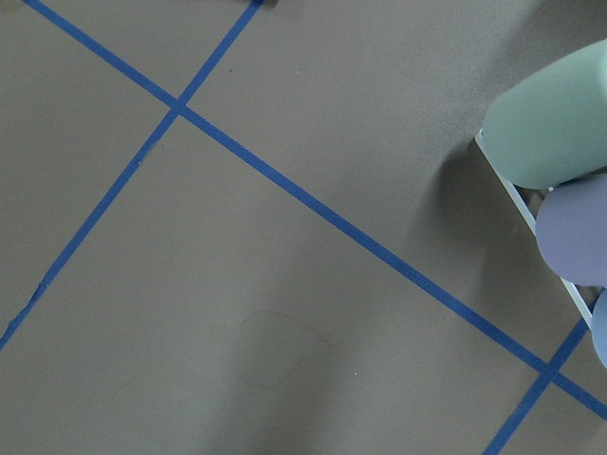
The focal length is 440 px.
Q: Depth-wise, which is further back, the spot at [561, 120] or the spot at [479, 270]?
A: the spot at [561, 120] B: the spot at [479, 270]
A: B
